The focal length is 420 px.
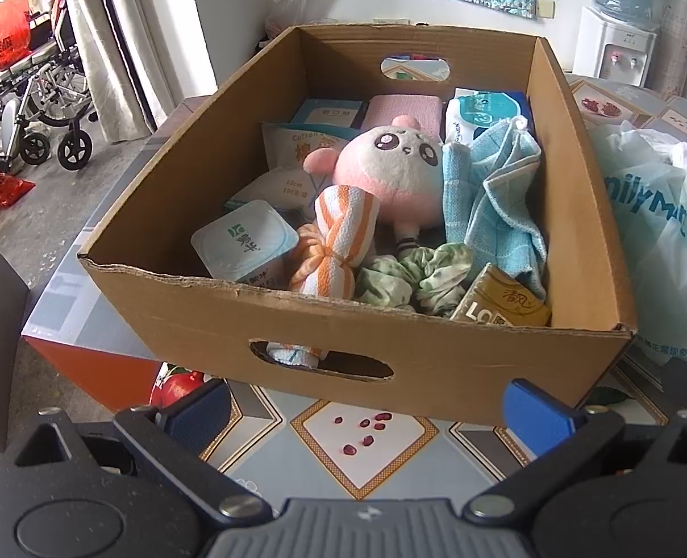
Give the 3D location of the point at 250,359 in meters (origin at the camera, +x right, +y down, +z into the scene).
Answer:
(-0.058, 0.050, 0.259)

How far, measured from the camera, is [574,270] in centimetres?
22.3

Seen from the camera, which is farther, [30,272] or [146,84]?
[146,84]

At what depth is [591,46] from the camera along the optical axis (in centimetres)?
135.6

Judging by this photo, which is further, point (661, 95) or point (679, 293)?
point (661, 95)

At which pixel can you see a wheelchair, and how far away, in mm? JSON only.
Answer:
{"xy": [34, 95], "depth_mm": 1308}

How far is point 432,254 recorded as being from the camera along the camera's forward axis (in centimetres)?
28.6

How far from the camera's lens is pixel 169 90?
4.855 ft

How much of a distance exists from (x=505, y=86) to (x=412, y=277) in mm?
306

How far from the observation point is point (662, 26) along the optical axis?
119.7cm

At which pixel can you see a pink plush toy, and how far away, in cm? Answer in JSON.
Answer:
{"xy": [398, 169], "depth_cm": 30.6}

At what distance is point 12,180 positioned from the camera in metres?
1.523

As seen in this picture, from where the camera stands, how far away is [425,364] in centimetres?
20.5

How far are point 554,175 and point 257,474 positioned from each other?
295 millimetres

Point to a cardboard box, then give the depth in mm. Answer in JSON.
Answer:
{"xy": [421, 351], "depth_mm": 197}

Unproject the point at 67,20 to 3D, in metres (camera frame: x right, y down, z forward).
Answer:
(-1.124, -1.030, 1.206)

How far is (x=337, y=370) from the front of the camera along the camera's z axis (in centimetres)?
26.4

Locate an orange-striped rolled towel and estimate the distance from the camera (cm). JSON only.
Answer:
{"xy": [336, 249], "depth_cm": 28.5}

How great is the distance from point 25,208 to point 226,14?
118.2cm

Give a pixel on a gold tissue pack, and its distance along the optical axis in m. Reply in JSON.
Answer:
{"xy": [503, 303], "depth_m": 0.249}

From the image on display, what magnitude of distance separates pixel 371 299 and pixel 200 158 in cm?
17.8

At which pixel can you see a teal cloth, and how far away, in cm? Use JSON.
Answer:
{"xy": [495, 198], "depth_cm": 28.5}

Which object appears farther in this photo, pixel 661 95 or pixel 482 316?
pixel 661 95
